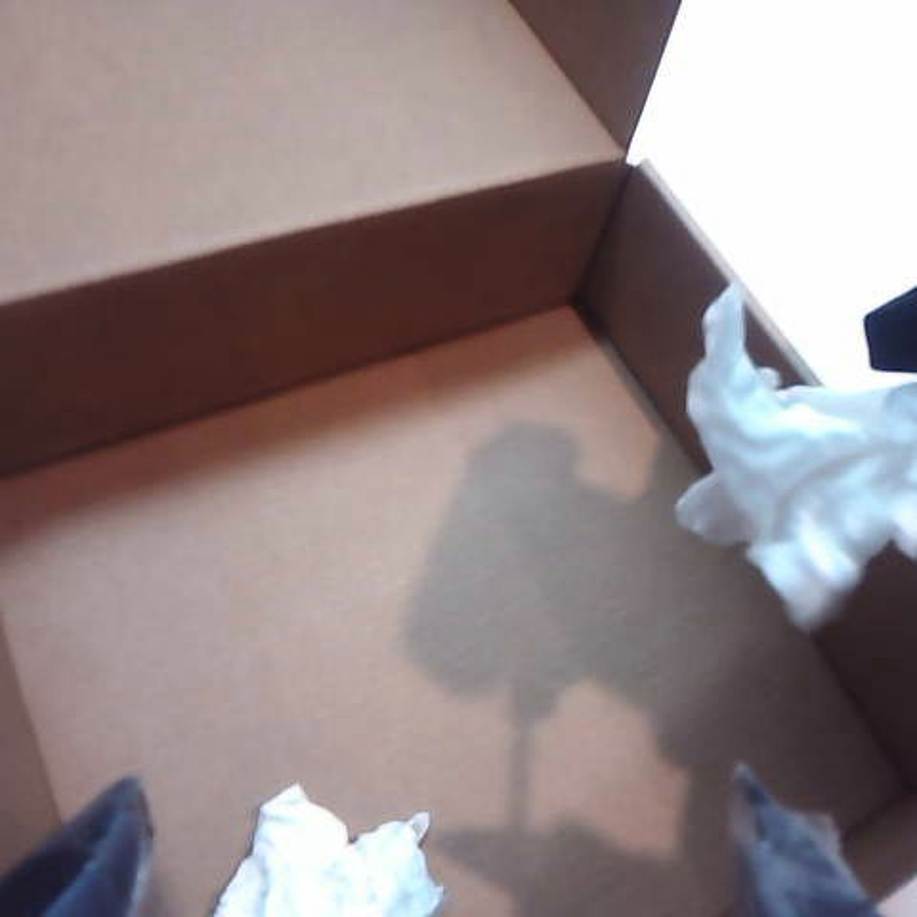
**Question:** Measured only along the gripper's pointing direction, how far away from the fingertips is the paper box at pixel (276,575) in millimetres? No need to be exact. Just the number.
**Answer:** 122

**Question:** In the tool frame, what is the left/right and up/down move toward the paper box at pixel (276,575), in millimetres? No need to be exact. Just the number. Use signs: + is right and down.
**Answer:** (-57, 59)

